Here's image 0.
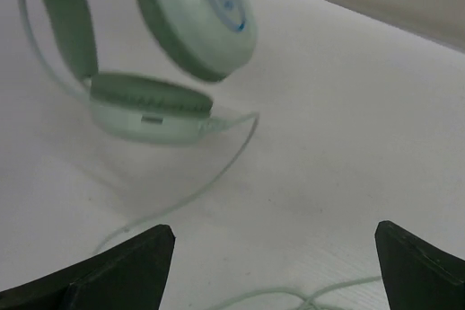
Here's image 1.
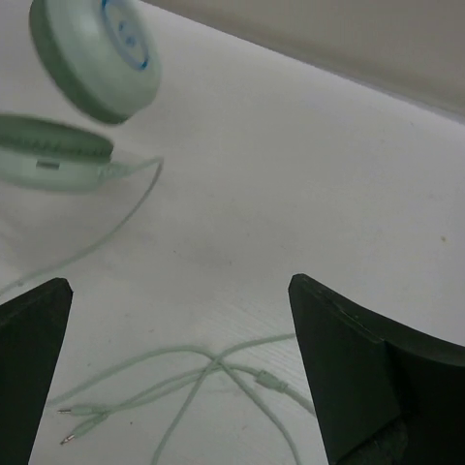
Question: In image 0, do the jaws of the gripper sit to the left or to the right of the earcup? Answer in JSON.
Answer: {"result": "right"}

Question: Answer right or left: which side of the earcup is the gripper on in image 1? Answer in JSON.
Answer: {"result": "right"}

